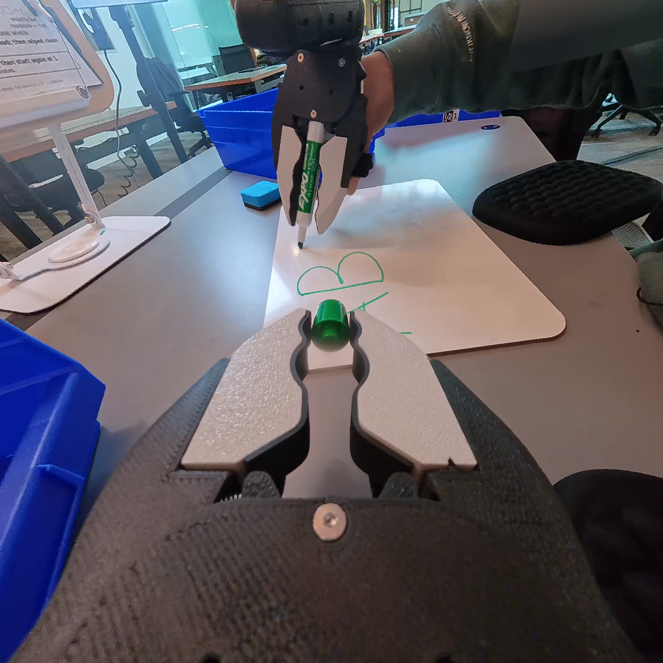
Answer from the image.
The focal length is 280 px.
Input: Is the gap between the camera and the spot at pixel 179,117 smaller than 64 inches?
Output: no
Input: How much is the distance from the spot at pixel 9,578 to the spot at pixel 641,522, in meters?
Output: They're about 0.242 meters apart.
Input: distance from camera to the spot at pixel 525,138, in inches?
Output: About 19.0 inches from the camera.
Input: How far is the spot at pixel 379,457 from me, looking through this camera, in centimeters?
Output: The camera is 6.9 centimeters from the spot at pixel 379,457.
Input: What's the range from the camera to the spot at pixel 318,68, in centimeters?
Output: The depth is 23.9 centimeters.
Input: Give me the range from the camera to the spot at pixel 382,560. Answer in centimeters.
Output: 4.5 centimeters or so.
